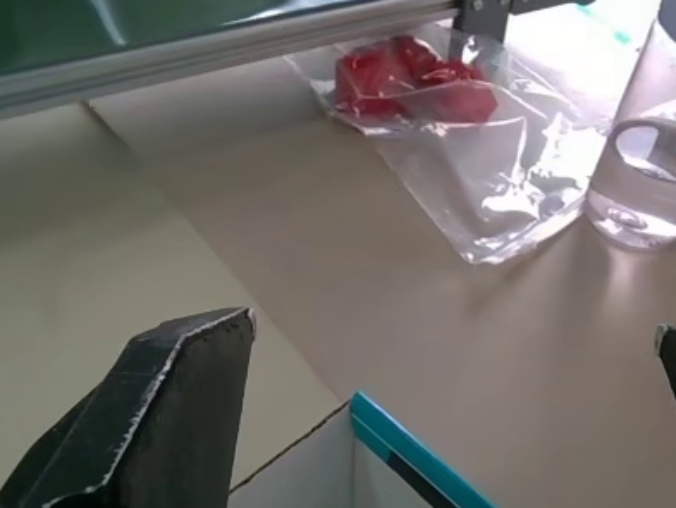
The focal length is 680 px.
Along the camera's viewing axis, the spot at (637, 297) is 35.3 centimeters out.
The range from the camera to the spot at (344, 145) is 43.3 centimeters.
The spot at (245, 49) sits 41.2 centimeters from the camera.
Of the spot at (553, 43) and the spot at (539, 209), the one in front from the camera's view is the spot at (539, 209).
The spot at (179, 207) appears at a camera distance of 38.2 centimeters.
